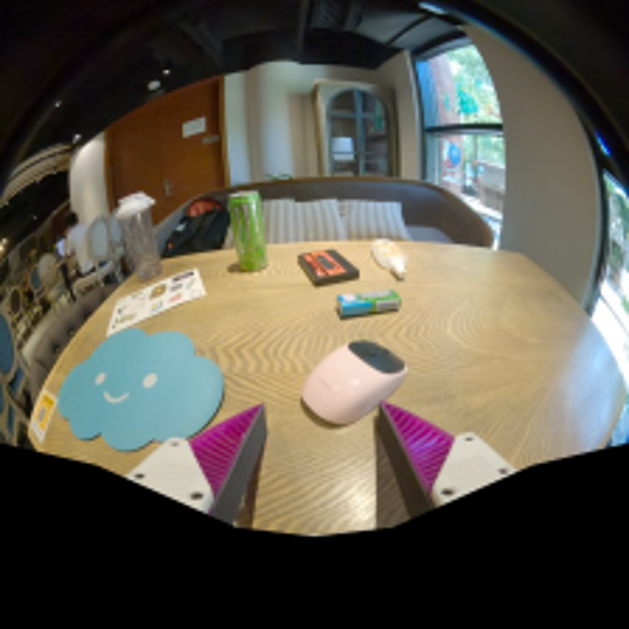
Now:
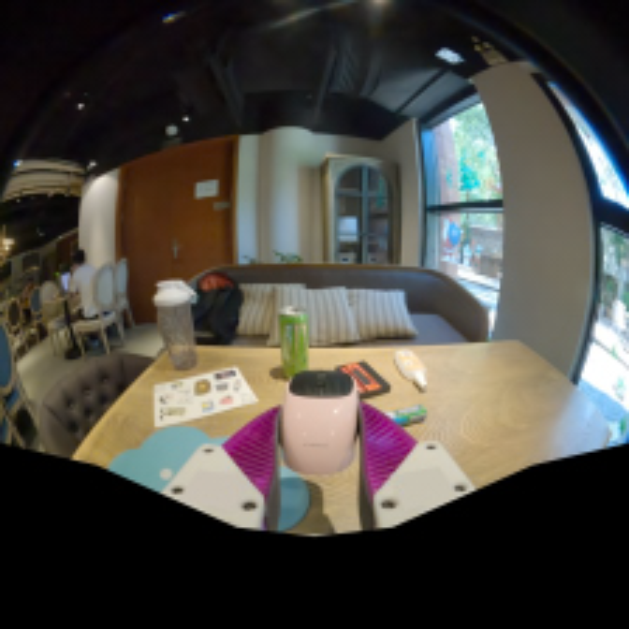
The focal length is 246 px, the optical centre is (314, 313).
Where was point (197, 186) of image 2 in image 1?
[185, 126]
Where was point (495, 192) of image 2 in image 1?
[494, 116]
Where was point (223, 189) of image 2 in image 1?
[211, 124]
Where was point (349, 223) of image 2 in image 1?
[343, 142]
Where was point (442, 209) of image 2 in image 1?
[441, 130]
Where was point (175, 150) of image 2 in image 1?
[159, 100]
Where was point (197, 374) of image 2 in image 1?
[158, 281]
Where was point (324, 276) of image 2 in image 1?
[313, 189]
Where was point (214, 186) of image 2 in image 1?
[202, 123]
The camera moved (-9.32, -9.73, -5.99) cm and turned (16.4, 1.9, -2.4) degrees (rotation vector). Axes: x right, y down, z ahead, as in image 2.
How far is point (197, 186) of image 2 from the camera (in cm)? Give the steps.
In image 1: (185, 126)
Lens distortion: too large to triangulate
Estimated depth: about 261.7 cm
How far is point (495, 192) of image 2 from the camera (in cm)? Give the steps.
In image 1: (494, 116)
Lens distortion: too large to triangulate
Estimated depth: about 127.4 cm
